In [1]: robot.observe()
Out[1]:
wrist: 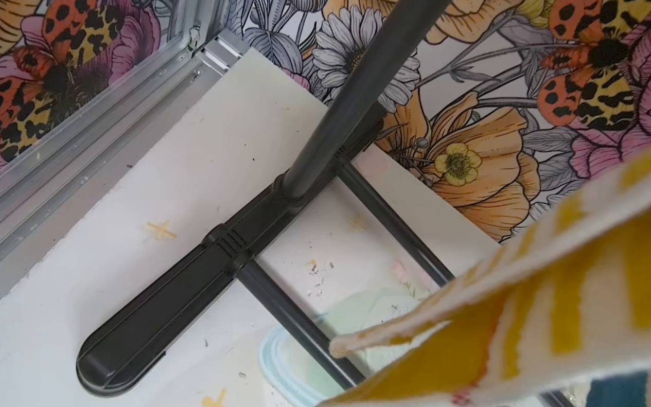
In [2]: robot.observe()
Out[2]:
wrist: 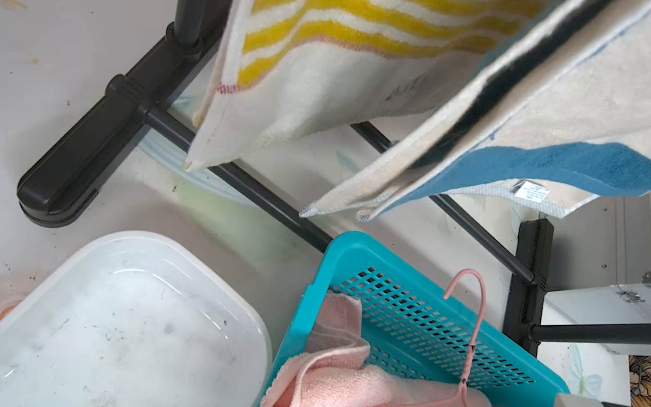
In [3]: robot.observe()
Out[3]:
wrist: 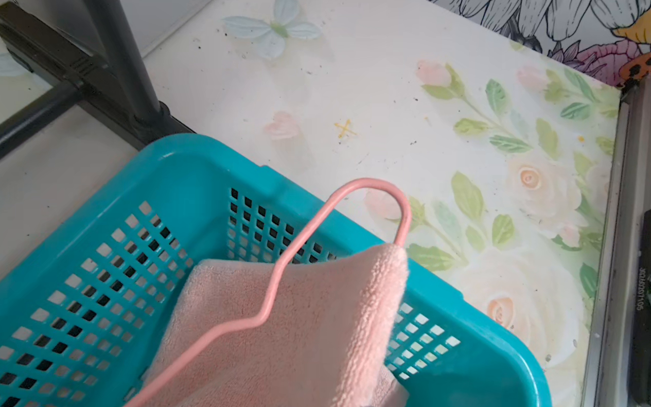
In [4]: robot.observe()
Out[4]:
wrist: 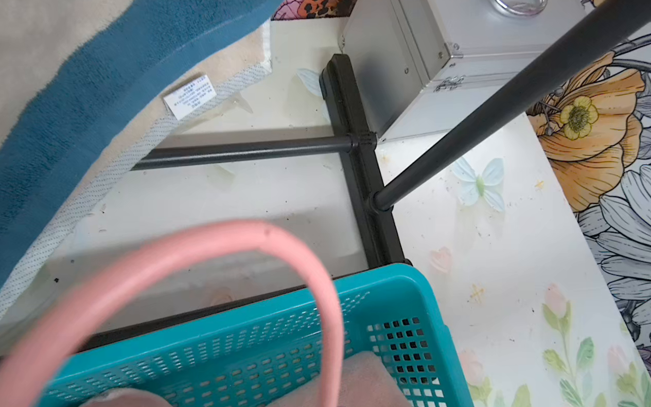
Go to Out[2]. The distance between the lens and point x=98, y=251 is 24.3 cm.
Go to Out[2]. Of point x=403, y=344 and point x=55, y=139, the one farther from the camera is point x=403, y=344.
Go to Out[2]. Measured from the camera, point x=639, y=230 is 48.8 cm away.
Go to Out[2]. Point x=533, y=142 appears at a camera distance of 22.7 cm.
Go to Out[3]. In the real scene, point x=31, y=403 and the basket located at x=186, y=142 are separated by 16.5 cm, point to point.
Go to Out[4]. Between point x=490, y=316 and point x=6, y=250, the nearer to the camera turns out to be point x=6, y=250.
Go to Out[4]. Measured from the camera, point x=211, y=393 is 31.8 cm away.
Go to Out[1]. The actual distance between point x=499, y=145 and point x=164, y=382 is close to 41.1 cm.
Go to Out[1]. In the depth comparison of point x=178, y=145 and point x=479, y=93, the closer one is point x=178, y=145.
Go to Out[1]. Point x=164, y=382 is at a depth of 23.4 cm.
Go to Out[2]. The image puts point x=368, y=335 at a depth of 38.8 cm.
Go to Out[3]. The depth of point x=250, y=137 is 35.7 cm.
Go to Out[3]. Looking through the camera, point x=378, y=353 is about 13.2 cm away.
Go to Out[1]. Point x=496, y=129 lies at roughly 40.8 cm from the camera.
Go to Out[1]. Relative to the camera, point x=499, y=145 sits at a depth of 41.9 cm.
